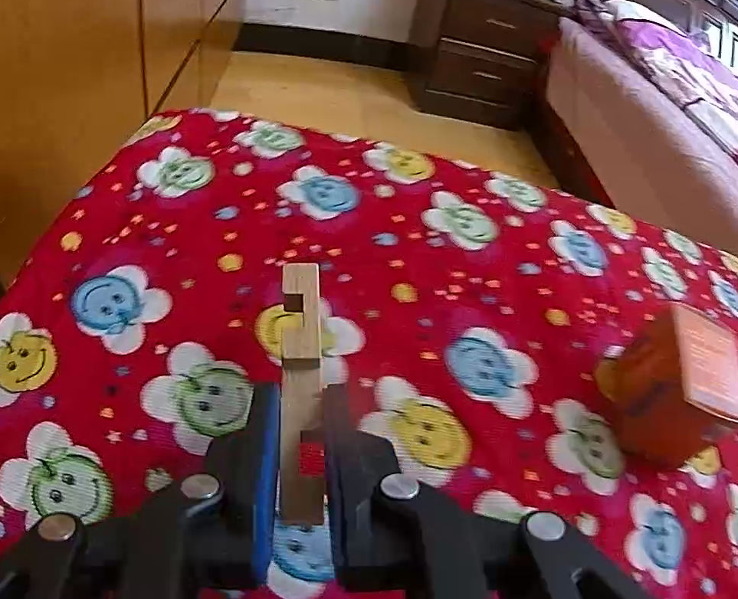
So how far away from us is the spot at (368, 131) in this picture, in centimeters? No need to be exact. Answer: 136 cm
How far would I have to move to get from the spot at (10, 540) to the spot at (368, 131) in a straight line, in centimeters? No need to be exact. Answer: 140 cm
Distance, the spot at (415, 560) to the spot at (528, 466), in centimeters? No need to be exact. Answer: 11 cm
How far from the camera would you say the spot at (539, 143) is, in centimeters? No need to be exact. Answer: 148 cm
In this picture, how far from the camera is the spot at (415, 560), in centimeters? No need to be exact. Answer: 7 cm
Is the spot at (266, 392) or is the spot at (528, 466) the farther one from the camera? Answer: the spot at (528, 466)
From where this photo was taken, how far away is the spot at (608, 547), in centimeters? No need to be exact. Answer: 14 cm
